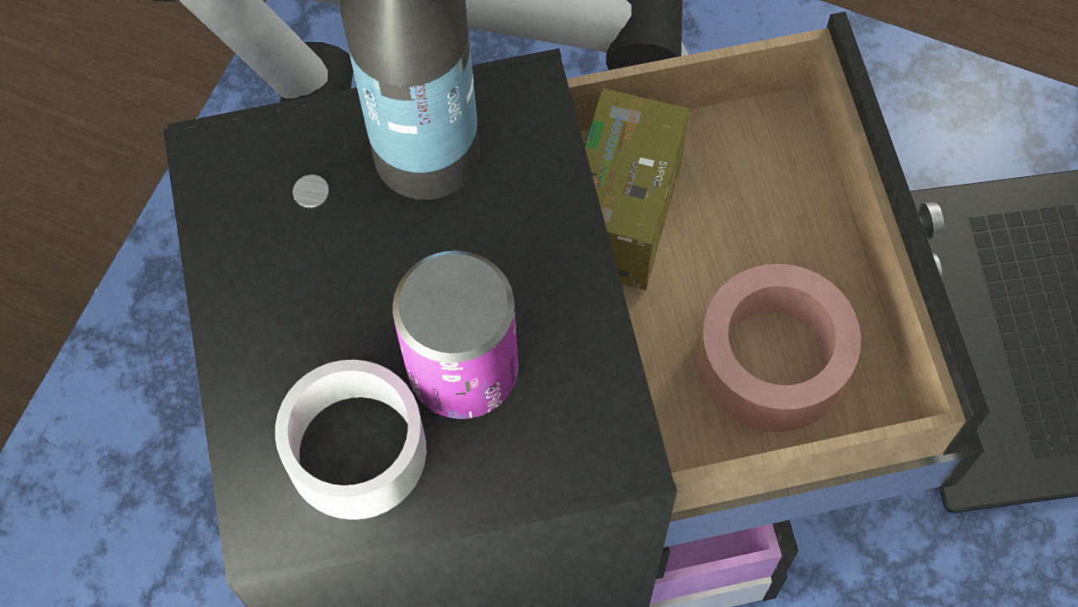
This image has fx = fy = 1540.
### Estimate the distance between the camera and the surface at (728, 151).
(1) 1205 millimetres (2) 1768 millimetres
(1) 1205 millimetres

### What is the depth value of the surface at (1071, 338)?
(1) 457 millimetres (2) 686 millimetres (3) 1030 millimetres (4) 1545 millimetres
(4) 1545 millimetres

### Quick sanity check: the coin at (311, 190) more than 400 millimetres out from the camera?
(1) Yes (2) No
(1) Yes

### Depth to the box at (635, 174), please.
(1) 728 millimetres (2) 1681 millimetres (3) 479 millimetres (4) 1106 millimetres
(4) 1106 millimetres

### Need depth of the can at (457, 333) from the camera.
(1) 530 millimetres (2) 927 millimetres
(2) 927 millimetres

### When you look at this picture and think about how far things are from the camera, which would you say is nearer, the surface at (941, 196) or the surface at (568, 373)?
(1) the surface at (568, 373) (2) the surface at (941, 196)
(1) the surface at (568, 373)

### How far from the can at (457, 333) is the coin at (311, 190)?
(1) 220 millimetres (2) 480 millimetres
(1) 220 millimetres

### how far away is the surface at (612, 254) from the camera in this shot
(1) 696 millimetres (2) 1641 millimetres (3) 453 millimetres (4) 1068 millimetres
(4) 1068 millimetres

